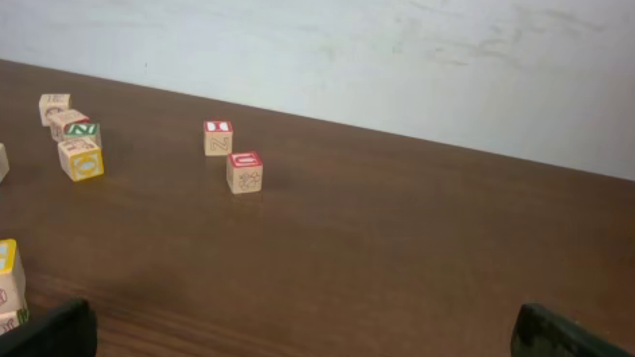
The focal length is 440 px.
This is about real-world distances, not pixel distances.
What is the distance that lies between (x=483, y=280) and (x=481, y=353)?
8.1 centimetres

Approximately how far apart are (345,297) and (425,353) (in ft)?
0.23

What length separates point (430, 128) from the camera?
2.025ft

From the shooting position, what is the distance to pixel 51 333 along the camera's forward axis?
3.08 inches

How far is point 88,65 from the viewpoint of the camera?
2.125 feet

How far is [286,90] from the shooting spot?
0.62 metres

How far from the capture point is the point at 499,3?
0.52 m

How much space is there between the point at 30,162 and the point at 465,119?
0.53m

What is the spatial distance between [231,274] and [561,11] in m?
0.48

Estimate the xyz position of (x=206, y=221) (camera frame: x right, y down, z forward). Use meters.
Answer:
(-0.101, 0.039, 0.396)

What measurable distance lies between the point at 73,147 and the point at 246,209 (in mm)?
178

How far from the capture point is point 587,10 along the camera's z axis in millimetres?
509

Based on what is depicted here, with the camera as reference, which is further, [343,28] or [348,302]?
[343,28]

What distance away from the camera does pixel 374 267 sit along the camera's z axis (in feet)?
1.24

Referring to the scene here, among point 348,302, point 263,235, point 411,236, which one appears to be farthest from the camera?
point 411,236

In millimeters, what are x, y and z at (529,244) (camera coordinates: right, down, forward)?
(209, 65, 440)

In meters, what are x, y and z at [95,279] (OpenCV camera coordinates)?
(-0.164, 0.074, 0.317)

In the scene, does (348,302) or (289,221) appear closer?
(348,302)

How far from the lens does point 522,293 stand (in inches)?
14.85

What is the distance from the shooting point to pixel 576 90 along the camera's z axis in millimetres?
559

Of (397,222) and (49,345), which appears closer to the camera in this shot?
(49,345)

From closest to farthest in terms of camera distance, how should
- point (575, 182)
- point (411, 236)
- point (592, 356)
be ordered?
point (592, 356) → point (411, 236) → point (575, 182)

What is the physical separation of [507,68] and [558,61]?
59 mm
